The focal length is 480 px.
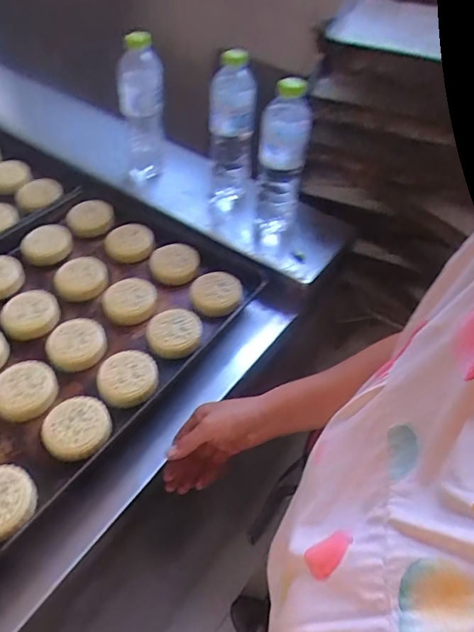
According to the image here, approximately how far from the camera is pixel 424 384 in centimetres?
29.9

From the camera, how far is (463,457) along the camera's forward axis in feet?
0.809

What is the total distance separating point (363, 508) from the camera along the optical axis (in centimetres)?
29.7

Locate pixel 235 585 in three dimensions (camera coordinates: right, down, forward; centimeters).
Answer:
(-0.3, 69.1, 123.8)

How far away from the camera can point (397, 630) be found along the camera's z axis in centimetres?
20.9

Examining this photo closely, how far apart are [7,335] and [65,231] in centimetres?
22.6

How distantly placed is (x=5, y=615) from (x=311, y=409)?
390 mm

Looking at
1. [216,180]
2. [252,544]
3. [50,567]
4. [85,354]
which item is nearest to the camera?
[50,567]

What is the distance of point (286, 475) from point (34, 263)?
2.271ft

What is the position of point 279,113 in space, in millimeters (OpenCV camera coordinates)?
(61, -289, 690)

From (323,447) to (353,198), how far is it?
2.416ft

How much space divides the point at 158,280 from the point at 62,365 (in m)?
0.202

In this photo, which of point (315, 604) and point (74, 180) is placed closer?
point (315, 604)

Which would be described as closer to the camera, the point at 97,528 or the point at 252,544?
the point at 97,528

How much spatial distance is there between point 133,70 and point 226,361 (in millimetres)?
493

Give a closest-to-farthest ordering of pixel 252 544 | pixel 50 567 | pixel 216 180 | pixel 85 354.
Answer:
pixel 50 567 → pixel 85 354 → pixel 216 180 → pixel 252 544

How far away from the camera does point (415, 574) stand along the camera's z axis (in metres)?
0.219

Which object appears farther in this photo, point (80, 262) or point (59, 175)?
point (59, 175)

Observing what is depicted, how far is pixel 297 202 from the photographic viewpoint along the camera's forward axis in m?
0.810

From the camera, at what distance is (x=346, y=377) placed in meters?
0.547

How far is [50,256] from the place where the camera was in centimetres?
78.5

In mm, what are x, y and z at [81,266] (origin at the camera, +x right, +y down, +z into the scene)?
(-240, -76, 744)

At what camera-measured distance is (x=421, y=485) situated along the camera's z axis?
0.887ft
